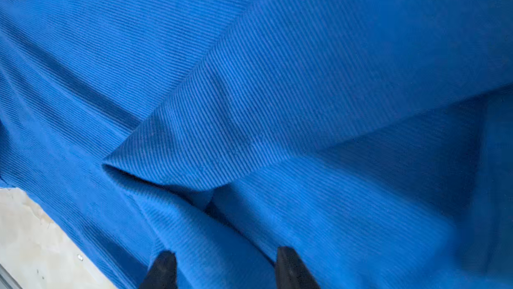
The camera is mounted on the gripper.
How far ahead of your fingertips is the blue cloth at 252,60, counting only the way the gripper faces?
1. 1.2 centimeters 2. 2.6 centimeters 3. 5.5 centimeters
3. 5.5 centimeters

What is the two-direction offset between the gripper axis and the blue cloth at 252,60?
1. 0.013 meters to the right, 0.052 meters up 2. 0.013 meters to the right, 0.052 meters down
1. 0.013 meters to the right, 0.052 meters up

